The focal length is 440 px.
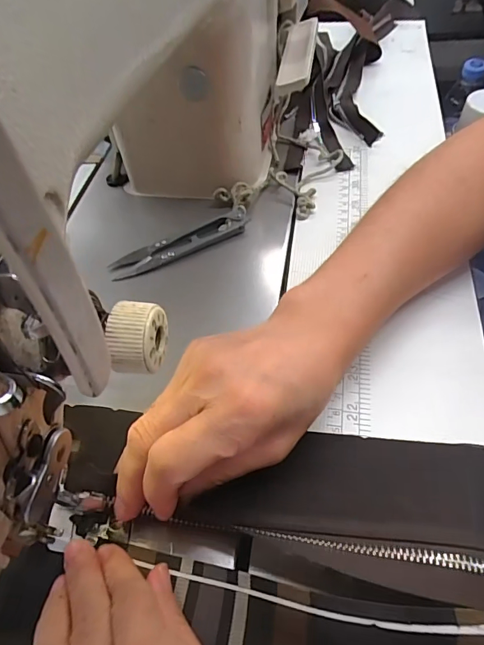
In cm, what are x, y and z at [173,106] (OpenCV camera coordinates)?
(-4.7, -14.9, 30.9)

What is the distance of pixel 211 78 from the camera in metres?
0.29

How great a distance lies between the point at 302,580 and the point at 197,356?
0.329 feet

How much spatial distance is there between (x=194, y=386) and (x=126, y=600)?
0.08m

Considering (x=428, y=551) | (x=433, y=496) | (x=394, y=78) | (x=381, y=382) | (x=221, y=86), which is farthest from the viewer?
(x=394, y=78)

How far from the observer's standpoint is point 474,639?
160 millimetres

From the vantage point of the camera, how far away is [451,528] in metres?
0.19

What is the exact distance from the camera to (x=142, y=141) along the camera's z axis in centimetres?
33.7

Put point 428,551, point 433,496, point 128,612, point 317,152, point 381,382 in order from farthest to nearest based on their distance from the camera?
point 317,152 → point 381,382 → point 433,496 → point 428,551 → point 128,612

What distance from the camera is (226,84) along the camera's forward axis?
29.4cm

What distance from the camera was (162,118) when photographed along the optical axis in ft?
1.05

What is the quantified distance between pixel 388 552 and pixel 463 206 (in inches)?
7.63

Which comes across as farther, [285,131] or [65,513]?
[285,131]

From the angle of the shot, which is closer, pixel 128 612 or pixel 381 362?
pixel 128 612

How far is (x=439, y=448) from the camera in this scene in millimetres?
219

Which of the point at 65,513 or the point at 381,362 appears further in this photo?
the point at 381,362

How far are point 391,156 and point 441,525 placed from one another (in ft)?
1.02

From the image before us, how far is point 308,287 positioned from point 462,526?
132mm

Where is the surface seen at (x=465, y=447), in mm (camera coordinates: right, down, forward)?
(110, 62, 219)

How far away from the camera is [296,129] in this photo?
409 millimetres

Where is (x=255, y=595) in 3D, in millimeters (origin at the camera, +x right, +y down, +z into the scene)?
(6, 113, 180)

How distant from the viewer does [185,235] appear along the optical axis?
0.33 meters

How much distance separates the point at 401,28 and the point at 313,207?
352 millimetres
